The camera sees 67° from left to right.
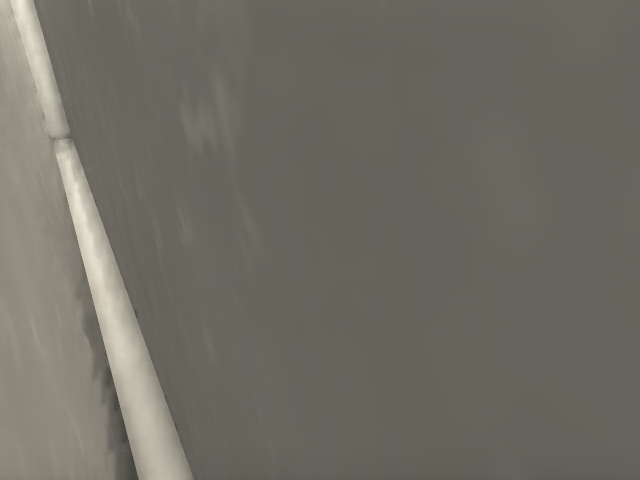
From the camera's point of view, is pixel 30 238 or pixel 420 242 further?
pixel 30 238

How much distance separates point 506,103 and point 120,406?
1274 millimetres

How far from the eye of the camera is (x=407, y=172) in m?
0.10

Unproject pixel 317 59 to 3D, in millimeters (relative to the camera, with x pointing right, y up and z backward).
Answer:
(-1, 45, -122)

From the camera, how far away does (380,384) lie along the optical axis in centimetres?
13.8

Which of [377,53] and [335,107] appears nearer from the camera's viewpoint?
[377,53]

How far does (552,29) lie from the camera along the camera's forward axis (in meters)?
0.07

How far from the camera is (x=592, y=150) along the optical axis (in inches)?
2.55

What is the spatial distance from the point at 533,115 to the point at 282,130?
0.305ft

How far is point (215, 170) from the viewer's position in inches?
9.20

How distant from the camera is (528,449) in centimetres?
9.1

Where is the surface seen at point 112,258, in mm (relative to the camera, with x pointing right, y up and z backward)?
(-730, -65, -1706)

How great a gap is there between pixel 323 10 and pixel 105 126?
0.67 meters

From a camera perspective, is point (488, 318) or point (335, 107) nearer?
point (488, 318)

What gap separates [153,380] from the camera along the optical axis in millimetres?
1234

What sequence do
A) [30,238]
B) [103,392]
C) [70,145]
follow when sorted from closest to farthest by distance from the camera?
[30,238] < [103,392] < [70,145]

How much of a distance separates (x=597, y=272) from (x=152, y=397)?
4.150 ft

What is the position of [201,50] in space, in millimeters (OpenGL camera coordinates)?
(-50, 80, -204)

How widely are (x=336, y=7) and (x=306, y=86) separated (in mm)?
26

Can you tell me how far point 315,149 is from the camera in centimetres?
13.5

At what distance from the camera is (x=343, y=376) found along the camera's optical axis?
0.525 feet

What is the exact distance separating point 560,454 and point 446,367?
0.03 m

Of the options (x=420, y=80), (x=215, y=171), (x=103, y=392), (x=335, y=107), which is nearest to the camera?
(x=420, y=80)
